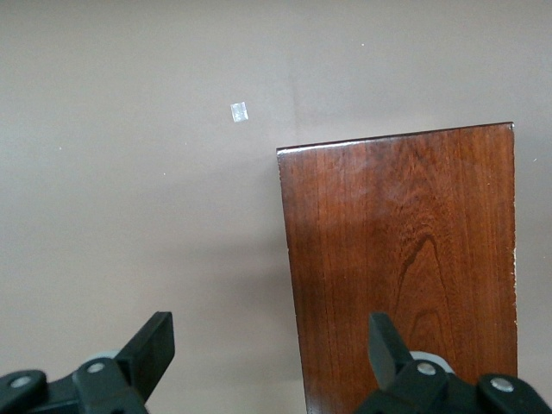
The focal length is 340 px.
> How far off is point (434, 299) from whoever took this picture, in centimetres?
37.9 centimetres.
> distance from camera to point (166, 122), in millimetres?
558 millimetres.
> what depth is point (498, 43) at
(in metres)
0.532 metres.
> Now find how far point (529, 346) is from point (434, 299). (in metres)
0.396 metres.
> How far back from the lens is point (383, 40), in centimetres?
53.4 centimetres.
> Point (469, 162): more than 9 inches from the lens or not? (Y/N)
Y.
